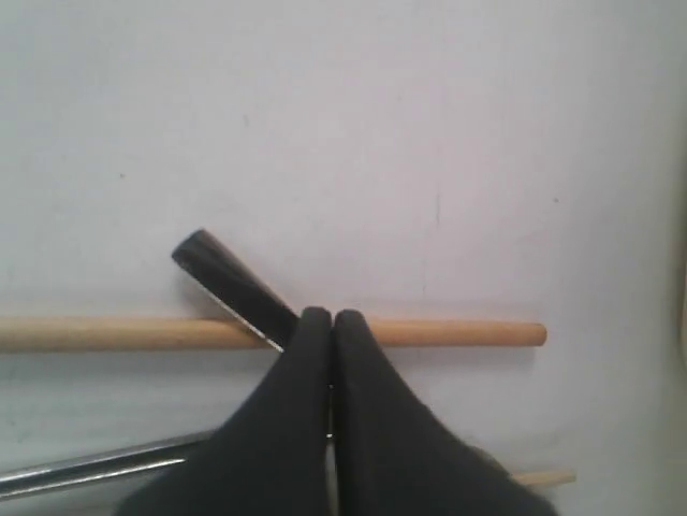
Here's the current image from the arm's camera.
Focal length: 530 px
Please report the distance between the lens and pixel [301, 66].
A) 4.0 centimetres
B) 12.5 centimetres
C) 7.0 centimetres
B
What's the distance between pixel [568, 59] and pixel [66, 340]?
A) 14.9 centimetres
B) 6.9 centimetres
A
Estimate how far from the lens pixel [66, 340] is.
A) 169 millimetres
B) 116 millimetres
B
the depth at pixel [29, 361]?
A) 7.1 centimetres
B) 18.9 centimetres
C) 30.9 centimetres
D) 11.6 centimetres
D
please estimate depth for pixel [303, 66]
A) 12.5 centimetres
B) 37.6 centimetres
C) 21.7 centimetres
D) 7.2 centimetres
A
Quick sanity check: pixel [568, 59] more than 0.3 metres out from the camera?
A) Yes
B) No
B
